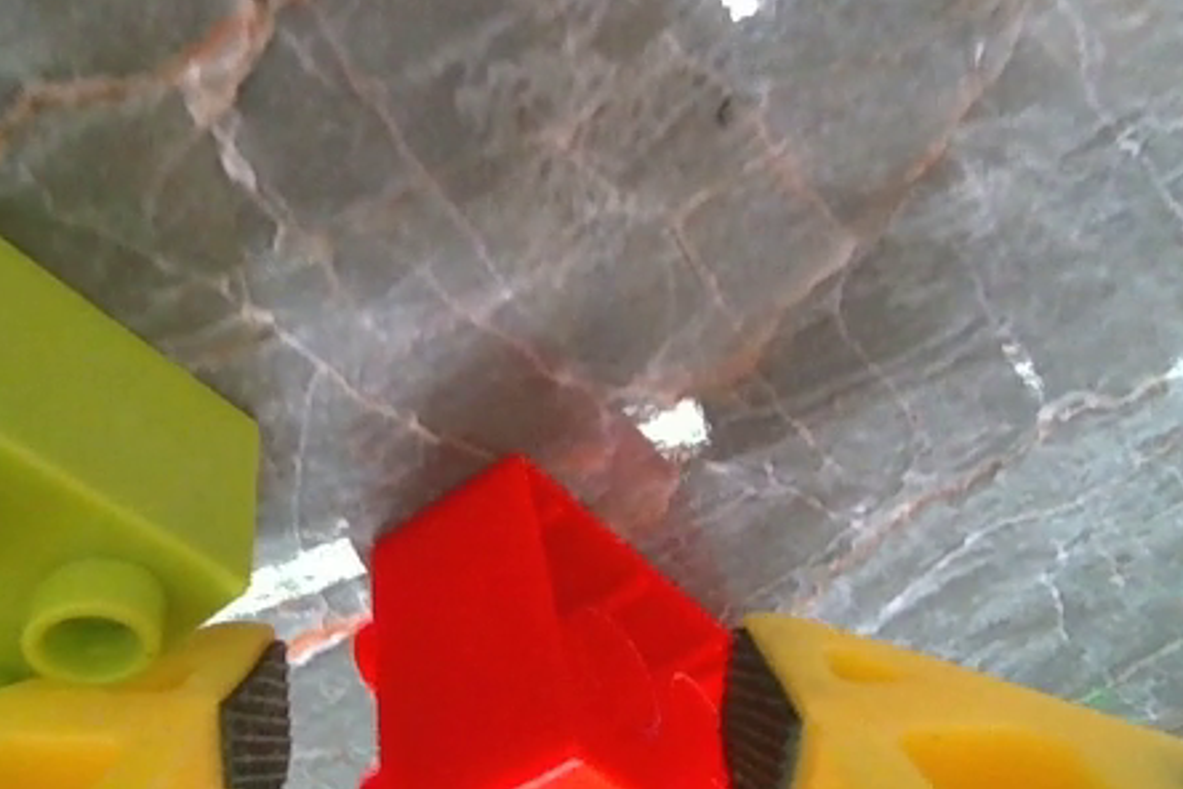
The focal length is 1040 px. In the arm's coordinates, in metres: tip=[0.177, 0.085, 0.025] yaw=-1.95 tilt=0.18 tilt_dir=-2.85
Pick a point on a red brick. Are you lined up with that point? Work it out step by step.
Red brick: pixel (528, 665)
Going straight down, the gripper lands at: (502, 660)
Error right in the image ≈ 0.002 m
Error up in the image ≈ 0.006 m
Image right, in the arm's axes = (cos(yaw), sin(yaw)) = (cos(-1.95), sin(-1.95)) = (-0.370, -0.929)
Image up, in the arm's axes = (-sin(yaw), cos(yaw)) = (0.929, -0.370)
Move = error right · image right + error up · image up = 0.002 · (-0.370, -0.929) + 0.006 · (0.929, -0.370) = (0.005, -0.004) m
Goal = tip + move = (0.177, 0.085) + (0.005, -0.004) = (0.182, 0.081) m
Length of the move = √(0.005² + (-0.004)²) = 0.006 m
Lined up (within 0.02 m)? 0.006 < 0.02, so yes
